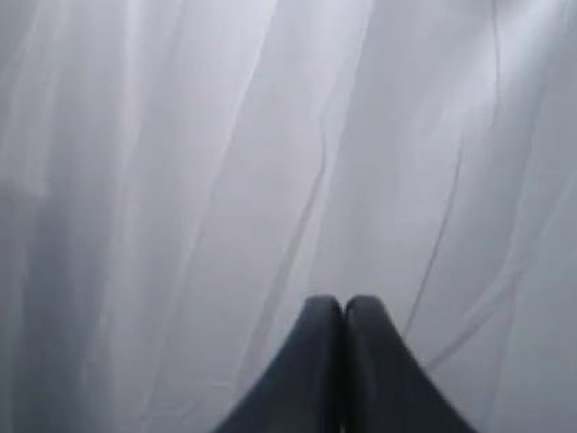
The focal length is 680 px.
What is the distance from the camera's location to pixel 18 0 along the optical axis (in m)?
0.853

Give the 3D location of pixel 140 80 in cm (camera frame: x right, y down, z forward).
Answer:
(-18.4, -16.9, 85.1)

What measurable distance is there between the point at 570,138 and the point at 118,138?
0.577 metres

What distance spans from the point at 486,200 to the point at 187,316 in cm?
39.7

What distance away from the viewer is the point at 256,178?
33.18 inches

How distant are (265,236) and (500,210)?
0.977 ft

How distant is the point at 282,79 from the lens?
2.769 feet

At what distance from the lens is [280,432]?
0.253ft

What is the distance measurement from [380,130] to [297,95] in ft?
0.370

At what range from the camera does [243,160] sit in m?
0.844

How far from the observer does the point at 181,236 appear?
2.783ft

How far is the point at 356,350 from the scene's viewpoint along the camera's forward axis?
97 millimetres

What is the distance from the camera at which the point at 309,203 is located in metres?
0.839

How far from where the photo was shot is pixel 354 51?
84.7 centimetres

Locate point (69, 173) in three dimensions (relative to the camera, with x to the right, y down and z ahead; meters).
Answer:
(-0.273, -0.056, 0.877)

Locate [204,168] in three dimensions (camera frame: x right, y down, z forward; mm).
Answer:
(-103, -59, 847)

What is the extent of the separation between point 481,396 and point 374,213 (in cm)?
26.2

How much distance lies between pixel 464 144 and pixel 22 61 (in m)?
0.562
